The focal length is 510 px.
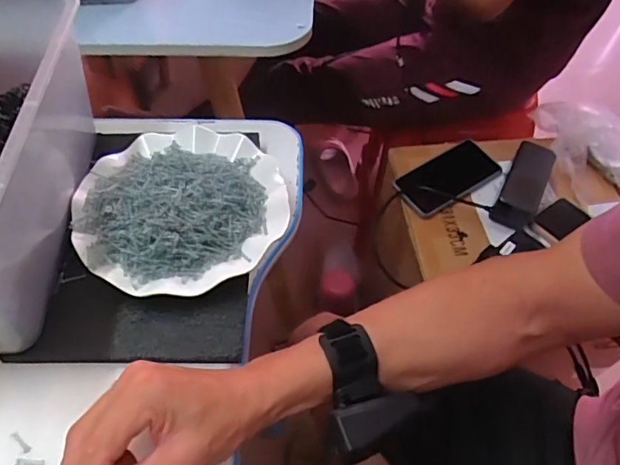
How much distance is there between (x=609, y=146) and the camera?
734 millimetres

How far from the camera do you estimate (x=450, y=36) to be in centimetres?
72.6

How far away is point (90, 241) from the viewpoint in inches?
16.84

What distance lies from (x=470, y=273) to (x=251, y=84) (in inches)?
24.58

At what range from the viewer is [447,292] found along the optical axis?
40.2 centimetres

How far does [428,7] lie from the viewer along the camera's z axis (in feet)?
2.90

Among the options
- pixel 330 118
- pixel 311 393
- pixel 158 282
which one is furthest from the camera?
pixel 330 118

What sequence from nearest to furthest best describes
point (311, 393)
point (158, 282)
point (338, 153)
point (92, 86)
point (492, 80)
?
point (311, 393), point (158, 282), point (492, 80), point (92, 86), point (338, 153)

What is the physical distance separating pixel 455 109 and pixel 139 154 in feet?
1.91

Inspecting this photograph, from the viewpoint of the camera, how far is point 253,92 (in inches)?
36.40

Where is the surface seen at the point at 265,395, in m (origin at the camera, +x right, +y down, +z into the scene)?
(-0.029, 0.108, 0.340)

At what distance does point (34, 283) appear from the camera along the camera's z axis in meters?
0.40

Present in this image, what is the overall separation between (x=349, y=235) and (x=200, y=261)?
79.7 centimetres

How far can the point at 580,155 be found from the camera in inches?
30.52

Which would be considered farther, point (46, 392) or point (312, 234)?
point (312, 234)

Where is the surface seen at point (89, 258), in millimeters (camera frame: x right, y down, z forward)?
(-182, 22, 423)

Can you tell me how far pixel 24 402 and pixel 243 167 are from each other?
0.856ft

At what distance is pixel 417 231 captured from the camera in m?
0.73

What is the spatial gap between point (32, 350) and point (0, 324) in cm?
5.6

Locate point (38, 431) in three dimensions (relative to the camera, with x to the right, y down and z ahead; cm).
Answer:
(-19.6, 14.3, 37.0)

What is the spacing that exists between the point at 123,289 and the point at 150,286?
2.2cm

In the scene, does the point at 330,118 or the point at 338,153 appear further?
the point at 338,153

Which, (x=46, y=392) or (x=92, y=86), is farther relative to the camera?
(x=92, y=86)
